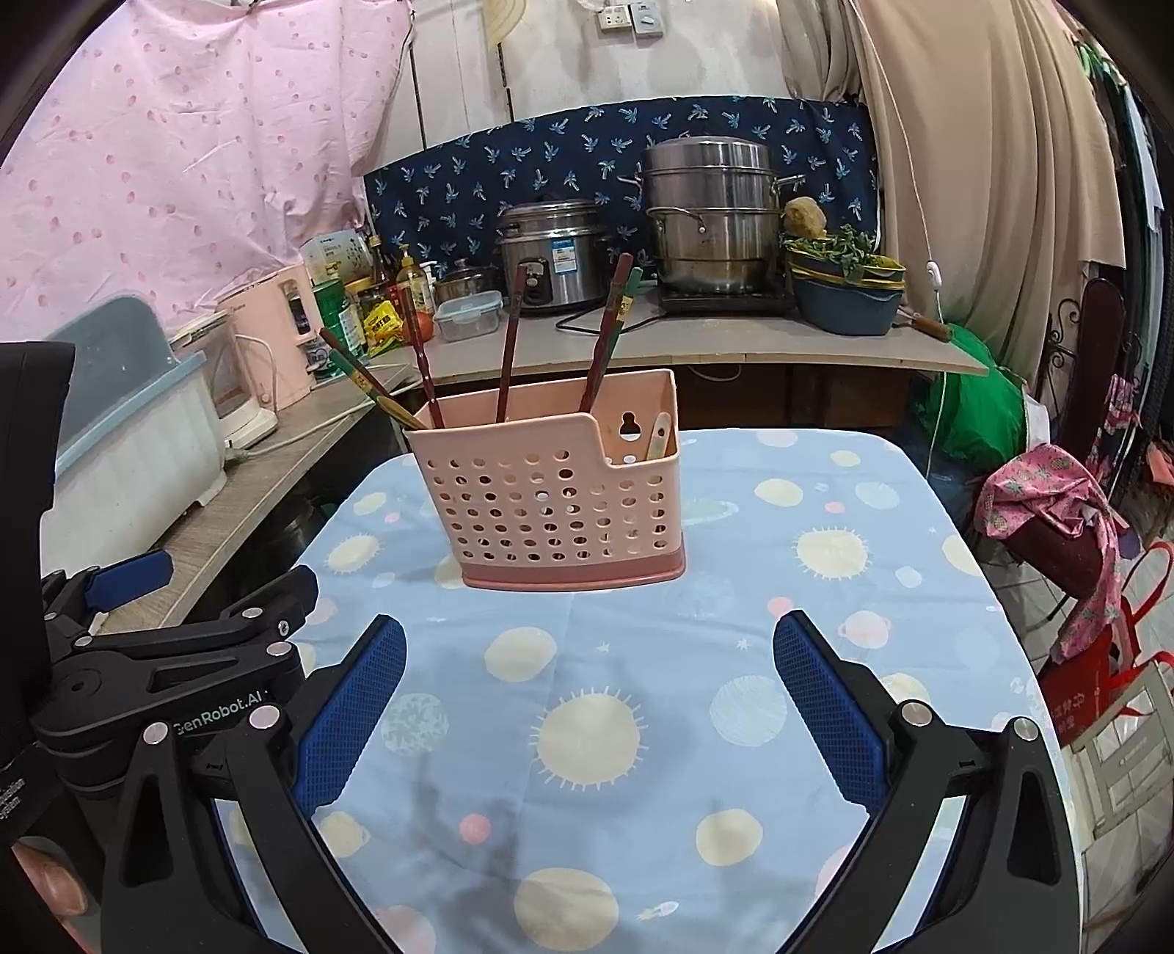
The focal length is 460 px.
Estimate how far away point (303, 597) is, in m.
0.142
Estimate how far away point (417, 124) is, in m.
0.972
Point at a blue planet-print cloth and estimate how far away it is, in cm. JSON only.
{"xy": [605, 770], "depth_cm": 22.7}
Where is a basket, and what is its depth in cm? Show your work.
Pixel: (552, 498)
Edge pixels: (432, 498), (678, 474)
Size in the image = √((678 - 432)² + (498 - 474)²) = 247 px
Actual size ≈ 17.8 cm
Distance from the camera = focal length · actual size / size in the image = 460 · 17.8 / 247 = 33.1 cm
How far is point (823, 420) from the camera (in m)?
0.815
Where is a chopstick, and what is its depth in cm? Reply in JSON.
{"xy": [503, 392], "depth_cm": 32.7}
